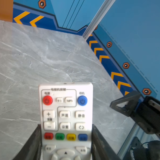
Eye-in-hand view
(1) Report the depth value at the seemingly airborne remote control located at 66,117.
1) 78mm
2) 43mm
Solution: 1) 78mm
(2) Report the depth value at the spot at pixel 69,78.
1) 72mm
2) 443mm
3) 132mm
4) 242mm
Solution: 2) 443mm
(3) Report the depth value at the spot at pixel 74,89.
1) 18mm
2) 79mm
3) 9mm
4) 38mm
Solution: 2) 79mm
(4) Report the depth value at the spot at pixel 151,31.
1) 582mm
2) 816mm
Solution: 1) 582mm
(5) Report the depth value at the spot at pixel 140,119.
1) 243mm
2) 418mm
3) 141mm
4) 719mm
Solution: 1) 243mm
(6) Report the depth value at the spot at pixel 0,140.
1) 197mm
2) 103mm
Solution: 1) 197mm
